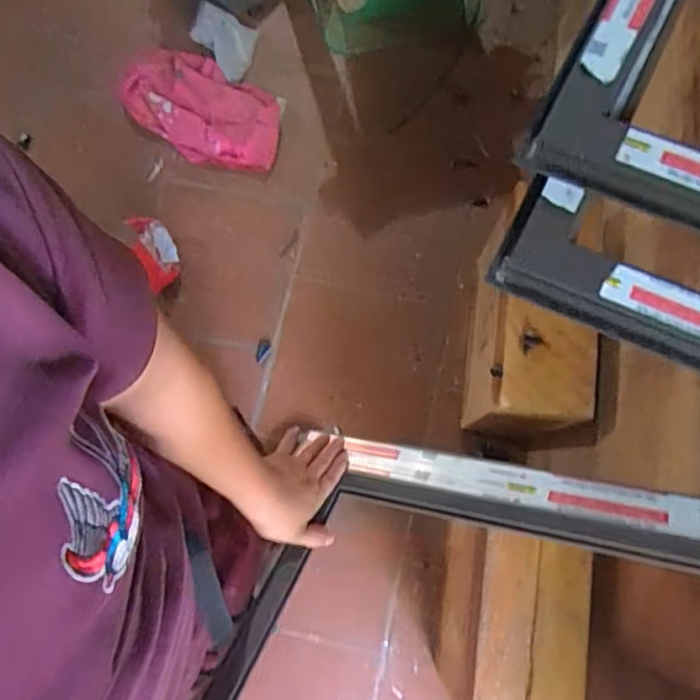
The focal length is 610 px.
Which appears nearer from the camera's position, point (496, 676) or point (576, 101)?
point (576, 101)

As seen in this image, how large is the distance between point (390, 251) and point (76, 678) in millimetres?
1318

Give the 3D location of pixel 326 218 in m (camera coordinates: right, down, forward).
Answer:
(-0.058, -0.328, 1.512)

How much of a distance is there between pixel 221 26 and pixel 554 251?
114.2cm

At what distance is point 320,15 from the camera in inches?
64.34

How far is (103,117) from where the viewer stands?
5.030 ft

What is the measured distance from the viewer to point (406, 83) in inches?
63.16

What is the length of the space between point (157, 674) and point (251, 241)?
1241 millimetres

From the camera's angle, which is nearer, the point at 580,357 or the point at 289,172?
the point at 580,357

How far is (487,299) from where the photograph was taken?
1259mm

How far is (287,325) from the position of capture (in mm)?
1511

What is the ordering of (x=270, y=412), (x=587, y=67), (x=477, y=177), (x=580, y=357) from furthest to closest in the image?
(x=477, y=177) → (x=270, y=412) → (x=580, y=357) → (x=587, y=67)

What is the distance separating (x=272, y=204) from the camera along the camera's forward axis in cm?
152.0

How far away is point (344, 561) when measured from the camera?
1.284 metres

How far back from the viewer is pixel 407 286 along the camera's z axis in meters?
1.488

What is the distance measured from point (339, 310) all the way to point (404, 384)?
24.5 cm

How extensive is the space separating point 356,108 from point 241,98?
30.1cm

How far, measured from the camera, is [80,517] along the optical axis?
254 millimetres

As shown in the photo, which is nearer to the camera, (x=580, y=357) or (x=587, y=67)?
(x=587, y=67)

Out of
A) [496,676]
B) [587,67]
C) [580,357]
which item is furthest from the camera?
[580,357]

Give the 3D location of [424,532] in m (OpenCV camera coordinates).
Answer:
(0.154, 0.379, 1.256)

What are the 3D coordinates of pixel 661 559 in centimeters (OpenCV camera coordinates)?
(31.8, 21.4, 62.0)

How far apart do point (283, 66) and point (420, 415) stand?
97.4 cm
